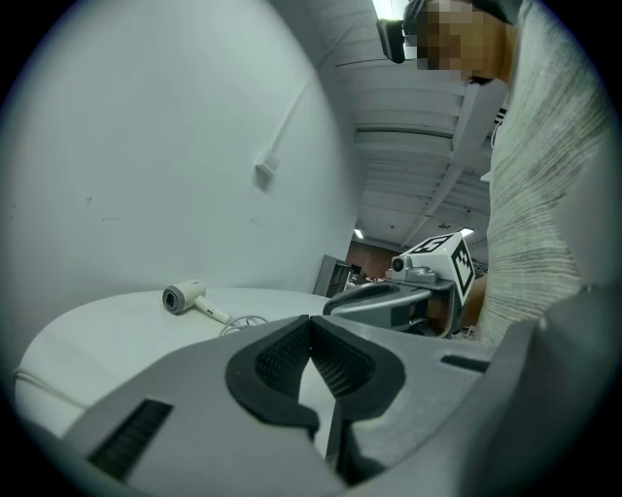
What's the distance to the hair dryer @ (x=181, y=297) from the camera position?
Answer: 283 mm
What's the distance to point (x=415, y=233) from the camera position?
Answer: 3700 mm
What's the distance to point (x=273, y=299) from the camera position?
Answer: 637 mm
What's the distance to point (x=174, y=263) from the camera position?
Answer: 370 mm
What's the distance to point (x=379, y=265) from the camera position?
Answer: 4662 mm
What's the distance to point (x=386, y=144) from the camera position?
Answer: 1367 mm
